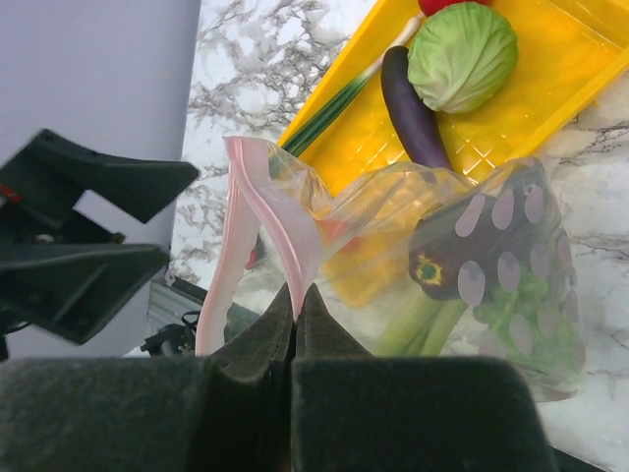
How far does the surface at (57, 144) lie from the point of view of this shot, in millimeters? Around 278 mm
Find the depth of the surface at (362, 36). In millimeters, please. Around 446 mm
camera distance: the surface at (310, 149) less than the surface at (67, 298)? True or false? False
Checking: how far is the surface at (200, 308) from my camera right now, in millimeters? Around 740 mm
